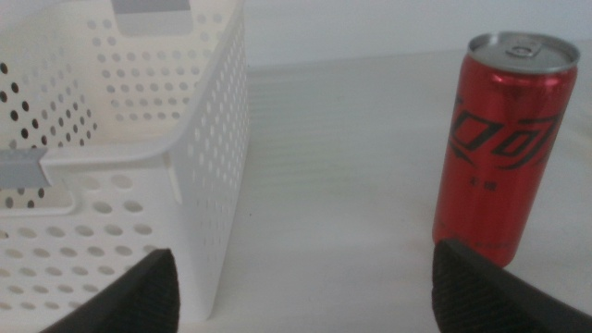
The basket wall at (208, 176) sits 251 millimetres from the camera.
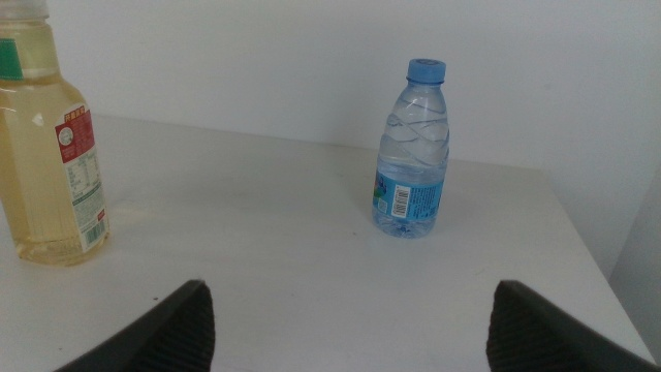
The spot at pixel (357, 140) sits 656 millimetres from the camera.
